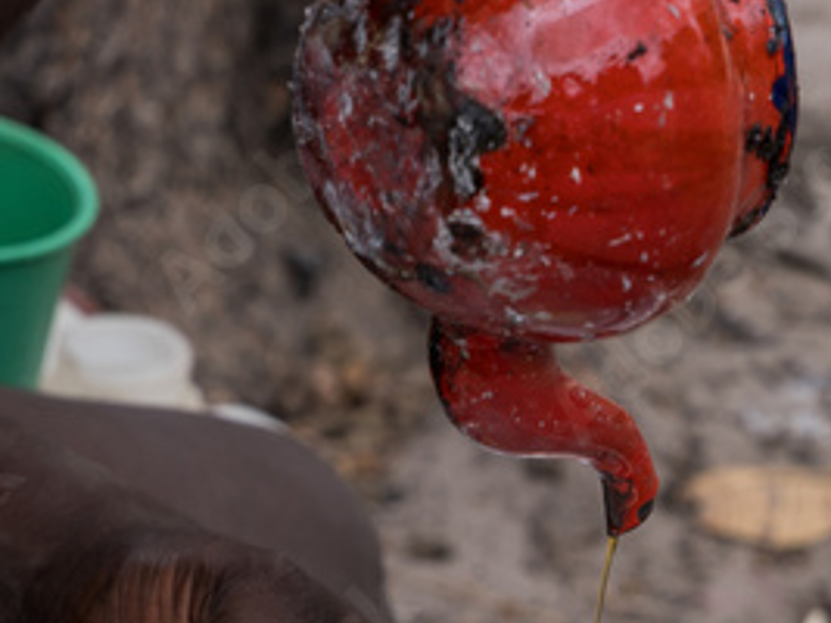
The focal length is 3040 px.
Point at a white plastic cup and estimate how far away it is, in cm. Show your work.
Location: (126, 362)
Edges: (54, 353), (191, 372)
Apparent size = √((191 − 54)² + (372 − 353)²) = 138 px
Real size ≈ 5.9 cm
Depth = focal length × real size / apparent size = 3040 × 5.9 / 138 = 130.0 cm
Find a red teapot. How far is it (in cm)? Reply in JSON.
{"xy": [546, 123], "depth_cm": 57.7}
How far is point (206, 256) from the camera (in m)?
1.608
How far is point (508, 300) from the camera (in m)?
0.596
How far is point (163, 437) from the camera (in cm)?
98.4
